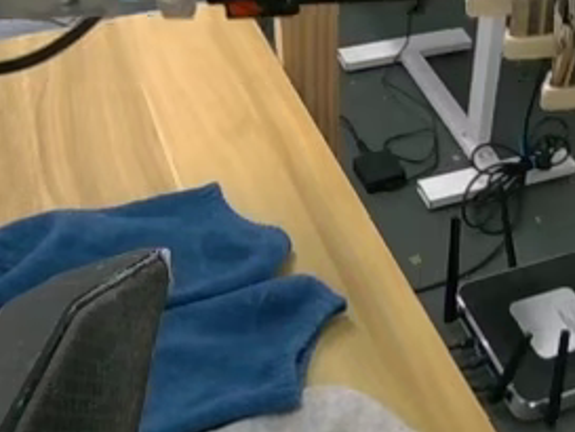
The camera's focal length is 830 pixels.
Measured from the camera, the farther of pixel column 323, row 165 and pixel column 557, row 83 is pixel column 323, row 165.
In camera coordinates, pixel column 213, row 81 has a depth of six hundred fifty-four millimetres.
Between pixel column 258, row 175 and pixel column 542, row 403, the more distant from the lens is pixel column 542, row 403.
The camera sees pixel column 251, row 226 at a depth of five hundred five millimetres.
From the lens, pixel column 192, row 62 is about six hundred seventy-four millimetres away.
